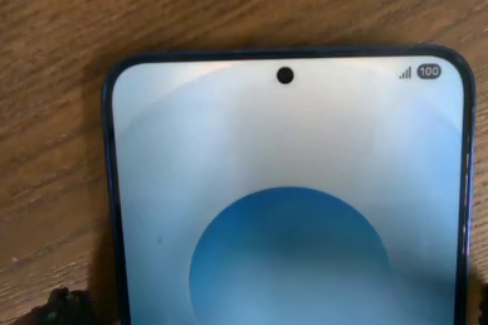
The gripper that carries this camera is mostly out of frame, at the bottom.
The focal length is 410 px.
The displacement from the fingertips to the phone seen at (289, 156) in the end-effector frame is 0 millimeters to the right, 36 millimeters up and 9 millimeters forward.
